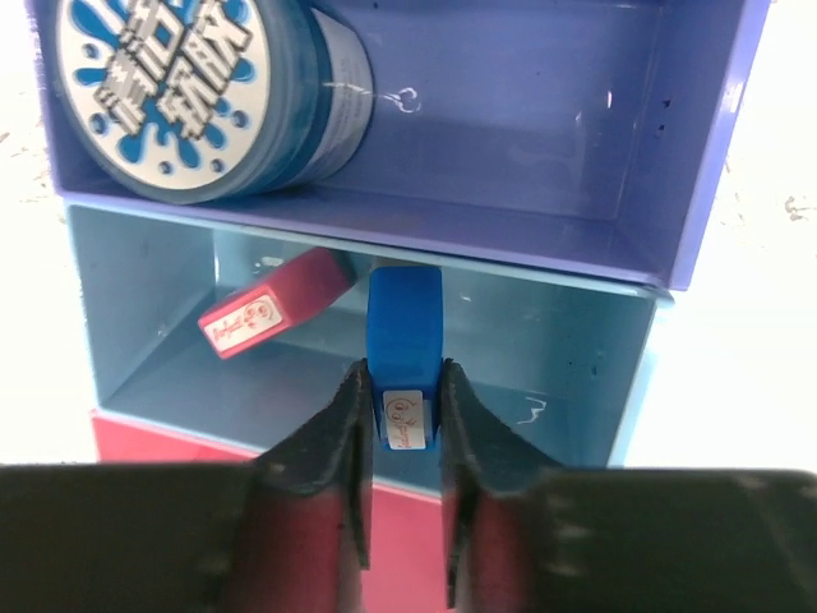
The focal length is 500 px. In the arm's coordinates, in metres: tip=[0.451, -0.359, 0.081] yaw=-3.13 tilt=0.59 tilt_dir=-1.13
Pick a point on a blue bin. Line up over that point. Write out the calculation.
Blue bin: at (549, 344)
Spot straight below the gripper: (410, 371)
Error right in the image ≈ 0.039 m
Error up in the image ≈ -0.013 m (measured parallel to the ground, though from here the point appears above the landing spot)
Image right, in the arm's axes = (cos(yaw), sin(yaw)) = (cos(-3.13), sin(-3.13)) = (-1.000, -0.012)
Image up, in the arm's axes = (-sin(yaw), cos(yaw)) = (0.012, -1.000)
Move = error right × image right + error up × image up = 0.039 × (-1.000, -0.012) + (-0.013) × (0.012, -1.000) = (-0.039, 0.013) m
New position = tip + move = (0.451, -0.359) + (-0.039, 0.013) = (0.412, -0.346) m
Length of the move = √((-0.039)² + 0.013²) = 0.041 m
Lined up before the move (within 0.02 m)? 0.041 ≥ 0.02, so no
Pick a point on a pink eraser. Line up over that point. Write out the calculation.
Pink eraser: at (304, 286)
Spot straight below the gripper: (410, 371)
Error right in the image ≈ -0.043 m
Error up in the image ≈ 0.017 m
Image right, in the arm's axes = (cos(yaw), sin(yaw)) = (cos(-3.13), sin(-3.13)) = (-1.000, -0.012)
Image up, in the arm's axes = (-sin(yaw), cos(yaw)) = (0.012, -1.000)
Move = error right × image right + error up × image up = -0.043 × (-1.000, -0.012) + 0.017 × (0.012, -1.000) = (0.043, -0.016) m
New position = tip + move = (0.451, -0.359) + (0.043, -0.016) = (0.494, -0.375) m
Length of the move = √(0.043² + (-0.016)²) = 0.046 m
Lined up before the move (within 0.02 m)? 0.046 ≥ 0.02, so no
